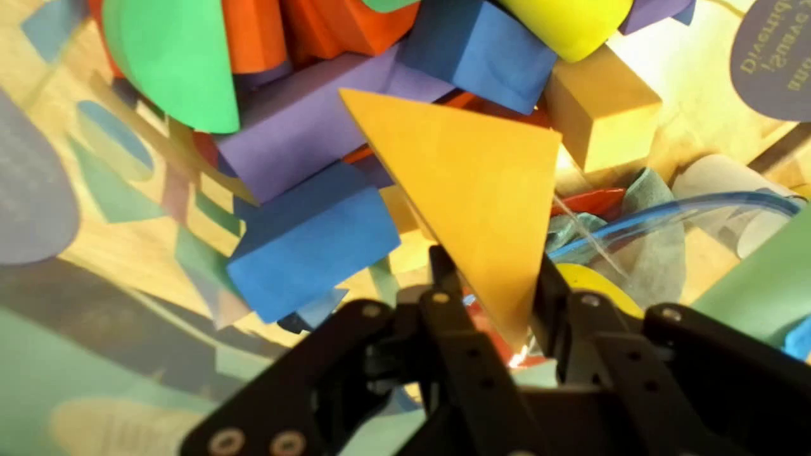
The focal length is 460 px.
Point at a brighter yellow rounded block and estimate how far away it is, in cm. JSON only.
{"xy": [573, 24], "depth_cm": 20.7}
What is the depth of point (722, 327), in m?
0.115
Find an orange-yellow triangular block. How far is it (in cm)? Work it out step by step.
Pixel: (469, 160)
Edges: (425, 221), (554, 132)
Size in pixels = √((554 − 425)² + (221 − 132)²) = 157 px
True size ≈ 5.5 cm
Depth = focal length × true size / size in pixels = 460 × 5.5 / 157 = 16.1 cm
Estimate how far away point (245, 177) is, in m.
0.226
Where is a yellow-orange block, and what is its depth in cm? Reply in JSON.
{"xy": [604, 103], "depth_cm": 21.8}
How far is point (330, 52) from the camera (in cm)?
24.5
